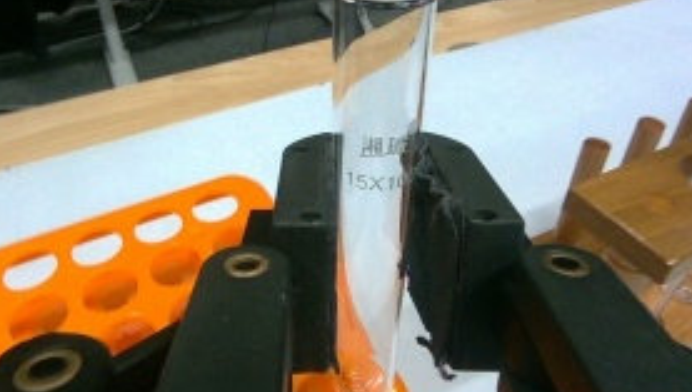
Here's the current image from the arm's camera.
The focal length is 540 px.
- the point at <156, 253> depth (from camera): 19.0 cm
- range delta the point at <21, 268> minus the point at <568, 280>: 12.5 cm
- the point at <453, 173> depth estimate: 8.6 cm
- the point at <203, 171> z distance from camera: 29.8 cm
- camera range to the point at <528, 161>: 31.3 cm
